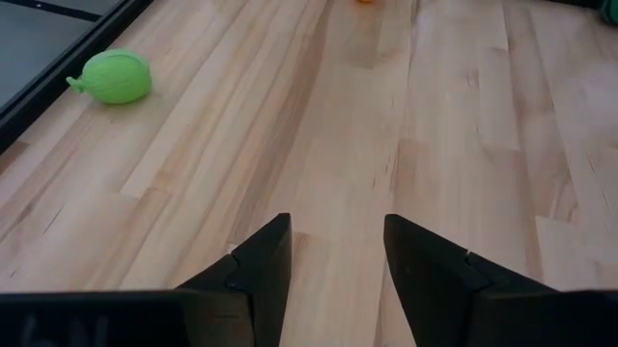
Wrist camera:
Q: how much do we translate the arm in the plane perpendicular to the gripper's axis to target the light green ball at pixel (x=117, y=80)
(Unit: cm) No need to be exact. Tell me briefly.
A: About 22 cm left and 4 cm up.
Q: How far ahead of the fingertips is the light green ball at pixel (x=117, y=80), measured along the gripper's pointing direction in cm? No need to be exact. Tell me briefly.
A: 25 cm more.
